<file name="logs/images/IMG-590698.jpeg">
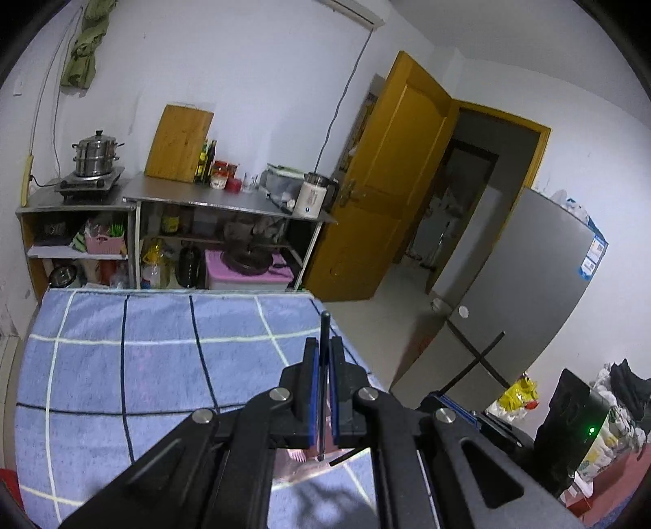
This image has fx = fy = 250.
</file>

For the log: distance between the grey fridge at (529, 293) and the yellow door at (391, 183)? Around 1175 millimetres.
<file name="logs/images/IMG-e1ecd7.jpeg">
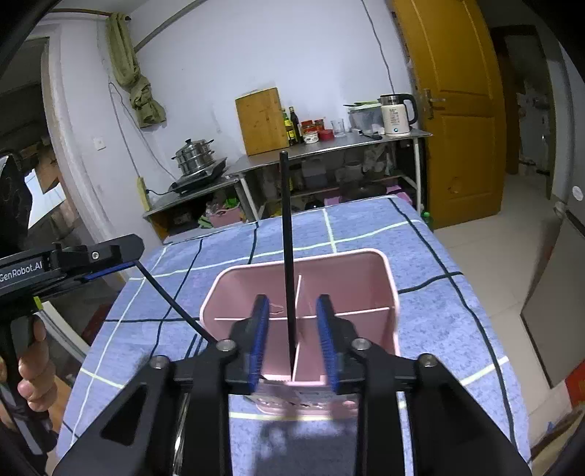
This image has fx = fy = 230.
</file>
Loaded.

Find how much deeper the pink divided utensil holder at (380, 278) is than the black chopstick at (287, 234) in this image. Around 48 millimetres.
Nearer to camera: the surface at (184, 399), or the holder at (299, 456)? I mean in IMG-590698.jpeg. The holder at (299, 456).
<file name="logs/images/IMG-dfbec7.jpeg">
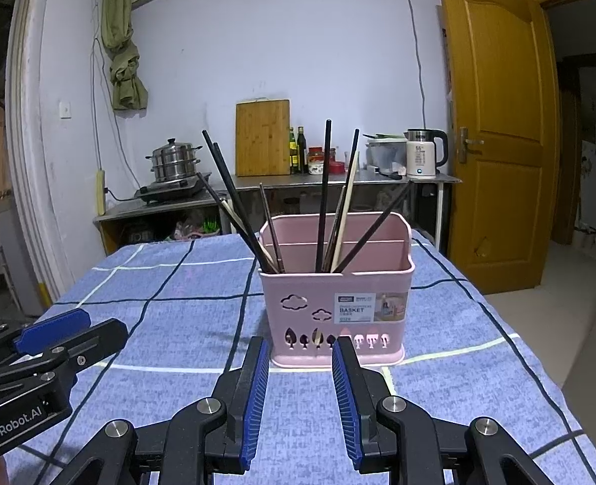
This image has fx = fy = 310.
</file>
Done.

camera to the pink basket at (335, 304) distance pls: Around 283 millimetres.
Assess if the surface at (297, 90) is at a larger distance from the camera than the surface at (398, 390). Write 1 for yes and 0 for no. 1
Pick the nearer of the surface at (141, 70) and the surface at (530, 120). The surface at (530, 120).
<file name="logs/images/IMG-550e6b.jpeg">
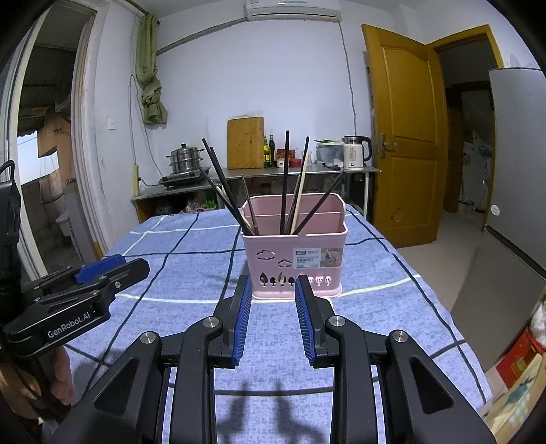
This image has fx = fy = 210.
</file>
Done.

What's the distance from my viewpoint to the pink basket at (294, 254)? Around 285 millimetres.
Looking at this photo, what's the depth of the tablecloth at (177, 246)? Around 504 millimetres.
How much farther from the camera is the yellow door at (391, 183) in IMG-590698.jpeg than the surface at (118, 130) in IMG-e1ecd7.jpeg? 596 millimetres.
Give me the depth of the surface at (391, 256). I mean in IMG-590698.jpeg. Around 2132 millimetres.
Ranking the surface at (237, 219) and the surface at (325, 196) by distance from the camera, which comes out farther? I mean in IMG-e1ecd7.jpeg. The surface at (325, 196).
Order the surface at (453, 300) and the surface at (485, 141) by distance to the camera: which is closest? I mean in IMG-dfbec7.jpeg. The surface at (453, 300).
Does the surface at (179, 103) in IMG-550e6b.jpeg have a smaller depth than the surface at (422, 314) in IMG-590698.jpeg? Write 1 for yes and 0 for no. 1
